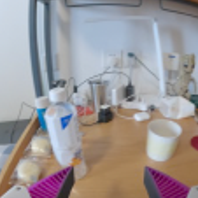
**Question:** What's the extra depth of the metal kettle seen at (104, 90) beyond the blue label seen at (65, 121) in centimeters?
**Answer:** about 33.1 centimeters

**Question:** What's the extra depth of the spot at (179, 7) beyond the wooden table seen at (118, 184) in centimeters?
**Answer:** about 28.1 centimeters

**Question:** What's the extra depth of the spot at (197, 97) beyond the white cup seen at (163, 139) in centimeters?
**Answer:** about 33.7 centimeters

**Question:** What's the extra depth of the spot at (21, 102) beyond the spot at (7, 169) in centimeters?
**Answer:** about 45.1 centimeters

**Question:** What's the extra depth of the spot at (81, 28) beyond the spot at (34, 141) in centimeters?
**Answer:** about 23.4 centimeters

